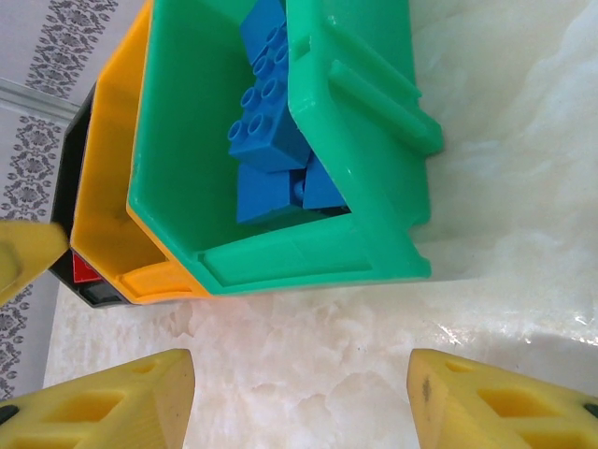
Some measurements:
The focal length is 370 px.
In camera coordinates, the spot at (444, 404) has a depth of 2.8 in.
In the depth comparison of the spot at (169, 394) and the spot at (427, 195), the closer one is the spot at (169, 394).
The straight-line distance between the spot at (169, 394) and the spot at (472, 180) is 4.8 in.
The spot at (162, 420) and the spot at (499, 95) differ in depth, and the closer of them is the spot at (162, 420).
